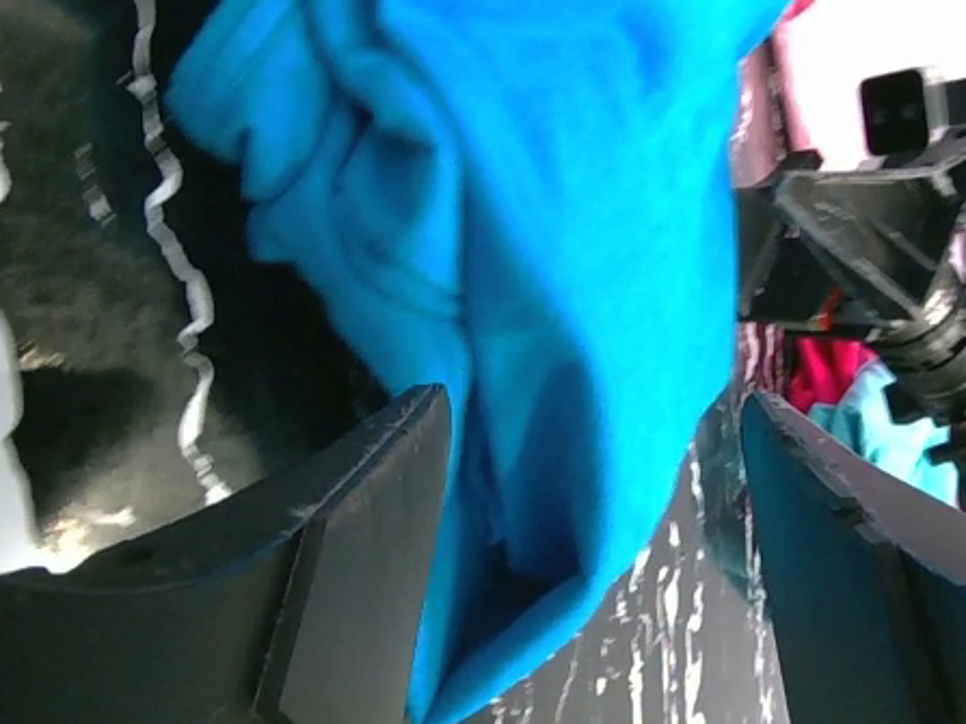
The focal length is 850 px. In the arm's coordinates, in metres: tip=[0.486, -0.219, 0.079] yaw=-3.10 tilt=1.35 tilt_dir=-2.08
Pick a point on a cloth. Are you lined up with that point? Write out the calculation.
Cloth: pixel (465, 81)
Going straight down, the gripper lands at: (302, 410)
Error right in the image ≈ -0.011 m, after correcting for the viewing angle (in raw pixels, the point is right of the landing spot)
Error up in the image ≈ 0.061 m
Image right, in the arm's axes = (cos(yaw), sin(yaw)) = (cos(-3.10), sin(-3.10)) = (-0.999, -0.042)
Image up, in the arm's axes = (-sin(yaw), cos(yaw)) = (0.042, -0.999)
Move = error right × image right + error up × image up = -0.011 × (-0.999, -0.042) + 0.061 × (0.042, -0.999) = (0.014, -0.060) m
Goal = tip + move = (0.486, -0.219) + (0.014, -0.060) = (0.500, -0.279) m
Distance to move = √(0.014² + (-0.060)²) = 0.062 m
Lined up (within 0.02 m)? 0.062 ≥ 0.02, so no
